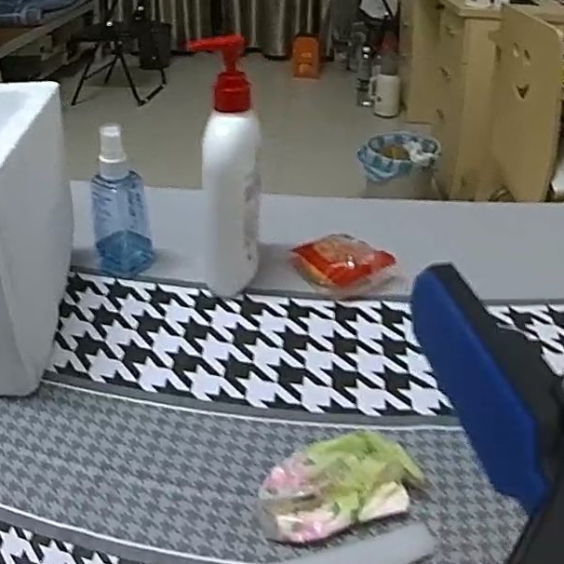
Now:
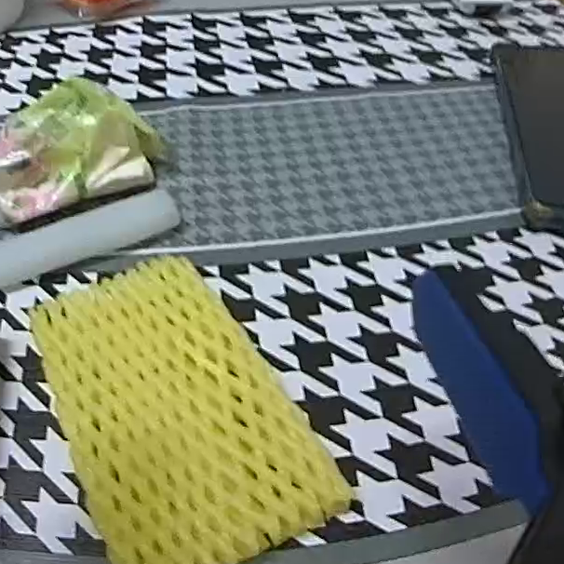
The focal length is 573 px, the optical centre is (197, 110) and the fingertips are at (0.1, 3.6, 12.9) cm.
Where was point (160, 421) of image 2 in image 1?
out of view
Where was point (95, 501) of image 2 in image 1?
out of view
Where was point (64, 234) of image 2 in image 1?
[337, 559]
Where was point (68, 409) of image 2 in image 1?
out of view
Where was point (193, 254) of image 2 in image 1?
out of view
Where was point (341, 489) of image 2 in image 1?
out of view
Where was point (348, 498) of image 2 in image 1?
out of view
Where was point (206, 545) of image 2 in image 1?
out of view
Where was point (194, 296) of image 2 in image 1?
out of view
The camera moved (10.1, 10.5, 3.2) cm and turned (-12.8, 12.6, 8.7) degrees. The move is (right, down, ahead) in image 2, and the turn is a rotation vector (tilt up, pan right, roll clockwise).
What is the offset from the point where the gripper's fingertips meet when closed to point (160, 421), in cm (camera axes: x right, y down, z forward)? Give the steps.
Match in image 1: out of view, so can't triangulate
Estimated depth ≈ 15.4 cm
Right of the camera ≈ -1.1 cm
Down from the camera ≈ 9.3 cm
From the fingertips = (right, down, depth) − fingertips = (-1.1, 9.3, 15.4) − (0.1, 3.6, 12.9) = (-1.2, 5.7, 2.5) cm
If I closed now, would that point be between the fingertips? no
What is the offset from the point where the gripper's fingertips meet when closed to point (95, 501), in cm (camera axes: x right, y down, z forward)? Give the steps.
Match in image 1: out of view, so can't triangulate
Estimated depth ≈ 13.3 cm
Right of the camera ≈ -2.9 cm
Down from the camera ≈ 11.1 cm
From the fingertips = (right, down, depth) − fingertips = (-2.9, 11.1, 13.3) − (0.1, 3.6, 12.9) = (-3.0, 7.5, 0.4) cm
If I closed now, would that point be between the fingertips? no
